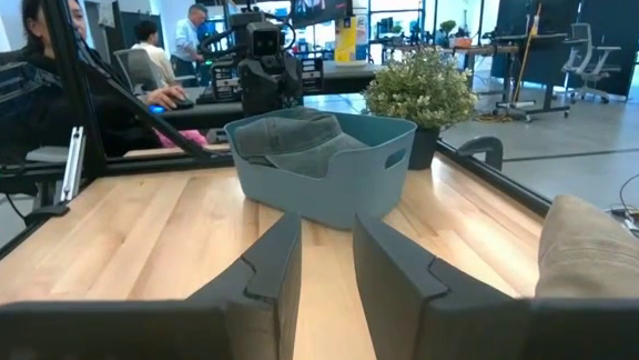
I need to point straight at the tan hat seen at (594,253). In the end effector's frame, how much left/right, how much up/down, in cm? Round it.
The sideways and vertical offset from the gripper's axis to the tan hat seen at (594,253) is 15 cm right and 5 cm down.
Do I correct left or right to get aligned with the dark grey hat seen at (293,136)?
My answer: left.
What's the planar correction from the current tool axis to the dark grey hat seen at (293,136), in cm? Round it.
Move the gripper 2 cm left and 8 cm down.
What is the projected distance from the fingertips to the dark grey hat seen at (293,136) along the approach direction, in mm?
Still 394 mm.
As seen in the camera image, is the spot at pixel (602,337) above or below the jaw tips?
The spot at pixel (602,337) appears below the jaw tips in the camera image.
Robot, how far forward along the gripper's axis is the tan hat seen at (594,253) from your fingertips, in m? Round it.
Estimated 0.06 m.
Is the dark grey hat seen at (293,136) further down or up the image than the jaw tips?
The dark grey hat seen at (293,136) is further up in the image.
